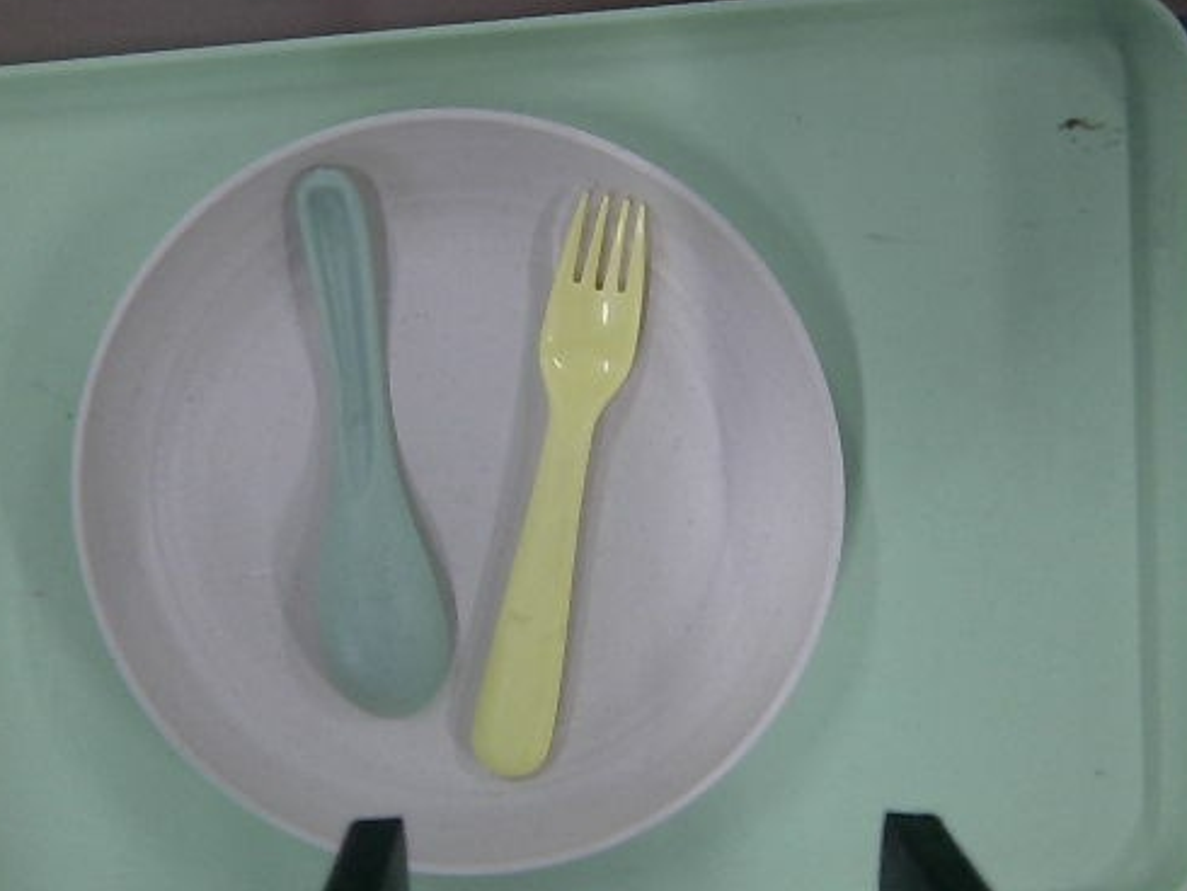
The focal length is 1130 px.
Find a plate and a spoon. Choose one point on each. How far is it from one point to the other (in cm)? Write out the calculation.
Plate: pixel (715, 475), depth ≈ 31.1 cm
Spoon: pixel (383, 616), depth ≈ 31.2 cm
Gap across the image ≈ 10.0 cm
Depth gap = 31.2 - 31.1 = 0.1 cm
Distance = √(gap across the image² + depth gap²) = √(10.0² + 0.1²) = 10.0 cm
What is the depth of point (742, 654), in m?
0.311
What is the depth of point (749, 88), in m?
0.301
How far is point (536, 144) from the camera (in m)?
0.280
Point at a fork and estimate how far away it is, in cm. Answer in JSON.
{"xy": [592, 318], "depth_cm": 29.7}
